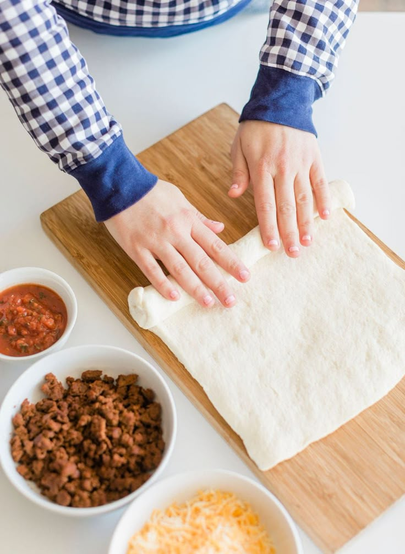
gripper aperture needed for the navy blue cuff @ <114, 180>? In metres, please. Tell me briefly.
Edge to edge, the navy blue cuff @ <114, 180> spans 0.075 m.
